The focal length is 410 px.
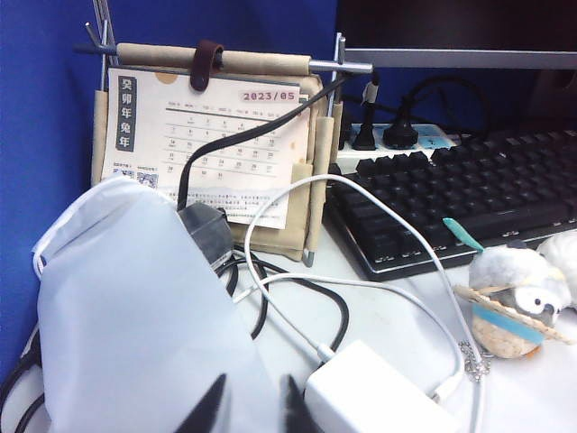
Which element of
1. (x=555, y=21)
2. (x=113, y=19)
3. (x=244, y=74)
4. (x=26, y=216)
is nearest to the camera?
(x=26, y=216)

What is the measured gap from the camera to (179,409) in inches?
7.03

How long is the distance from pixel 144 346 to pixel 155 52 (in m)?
0.234

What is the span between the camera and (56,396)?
0.179 metres

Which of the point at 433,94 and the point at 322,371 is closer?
the point at 322,371

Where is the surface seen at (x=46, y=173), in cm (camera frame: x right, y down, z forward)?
(-18.6, -3.3, 30.7)

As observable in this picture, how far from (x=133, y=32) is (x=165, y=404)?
432 mm

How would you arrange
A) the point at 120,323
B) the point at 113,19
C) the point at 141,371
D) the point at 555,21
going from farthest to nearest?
the point at 113,19, the point at 555,21, the point at 120,323, the point at 141,371

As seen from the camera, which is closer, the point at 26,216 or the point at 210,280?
the point at 210,280

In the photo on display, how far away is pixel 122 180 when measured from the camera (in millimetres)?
301

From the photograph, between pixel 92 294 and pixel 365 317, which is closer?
pixel 92 294

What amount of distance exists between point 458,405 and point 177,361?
163mm

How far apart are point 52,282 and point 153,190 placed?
0.094m

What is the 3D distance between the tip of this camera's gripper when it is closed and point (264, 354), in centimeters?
17.7

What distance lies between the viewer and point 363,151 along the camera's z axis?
453 mm

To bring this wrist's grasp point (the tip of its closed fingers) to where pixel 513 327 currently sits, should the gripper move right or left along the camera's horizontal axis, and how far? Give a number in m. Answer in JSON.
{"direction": "right", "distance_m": 0.138}

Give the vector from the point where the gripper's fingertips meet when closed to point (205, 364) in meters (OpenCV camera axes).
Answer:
(-0.034, 0.031, 0.099)

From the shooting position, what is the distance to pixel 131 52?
330 mm

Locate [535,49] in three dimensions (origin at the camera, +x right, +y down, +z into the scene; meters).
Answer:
(0.222, -0.157, 0.382)

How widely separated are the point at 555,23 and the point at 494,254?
10.01 inches

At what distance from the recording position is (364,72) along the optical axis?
0.992ft

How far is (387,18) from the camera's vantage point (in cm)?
34.9

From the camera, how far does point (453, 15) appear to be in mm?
356

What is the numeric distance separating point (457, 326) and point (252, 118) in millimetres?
215

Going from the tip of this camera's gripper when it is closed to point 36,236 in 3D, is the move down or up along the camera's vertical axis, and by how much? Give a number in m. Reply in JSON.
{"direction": "up", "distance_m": 0.025}

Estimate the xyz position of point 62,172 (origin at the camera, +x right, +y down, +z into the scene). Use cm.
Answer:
(-18.9, -3.6, 33.3)

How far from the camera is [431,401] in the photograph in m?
0.206
